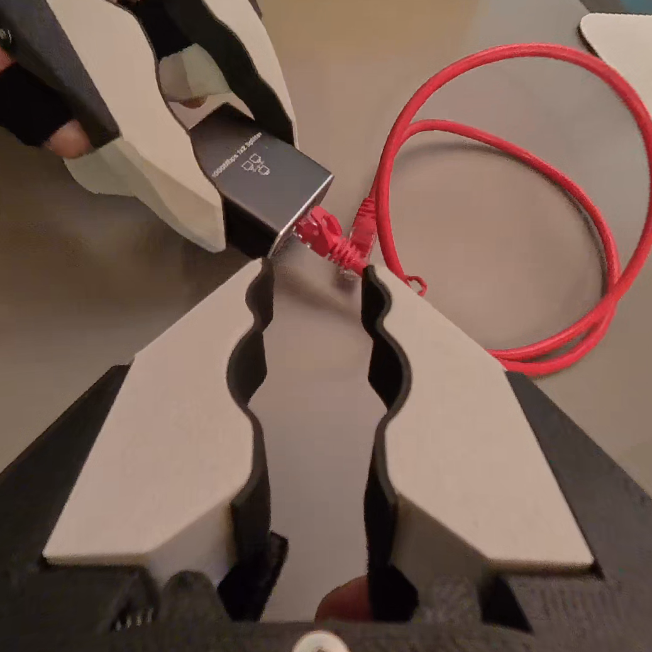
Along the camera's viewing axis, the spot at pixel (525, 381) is 9.2cm out.
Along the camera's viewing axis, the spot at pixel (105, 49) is 15.3cm out.
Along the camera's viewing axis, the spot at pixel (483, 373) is 9.4cm out.
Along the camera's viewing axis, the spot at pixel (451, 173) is 28.7cm out.
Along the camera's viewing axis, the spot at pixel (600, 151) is 32.9cm out.
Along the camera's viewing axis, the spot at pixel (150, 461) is 7.5cm out.
